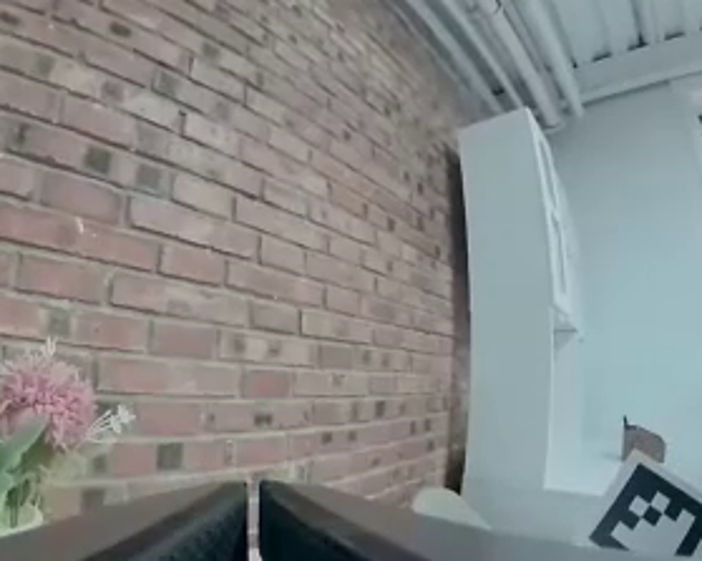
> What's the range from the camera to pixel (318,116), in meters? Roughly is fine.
Roughly 0.89 m.
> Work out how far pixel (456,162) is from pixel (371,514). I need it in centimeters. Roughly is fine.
I'd say 172 cm.
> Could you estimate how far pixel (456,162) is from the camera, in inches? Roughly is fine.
The camera is 65 in from pixel (456,162).
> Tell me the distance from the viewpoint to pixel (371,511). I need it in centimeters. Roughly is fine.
The depth is 8 cm.
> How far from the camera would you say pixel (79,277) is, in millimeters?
Approximately 420 mm.
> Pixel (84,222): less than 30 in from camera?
yes
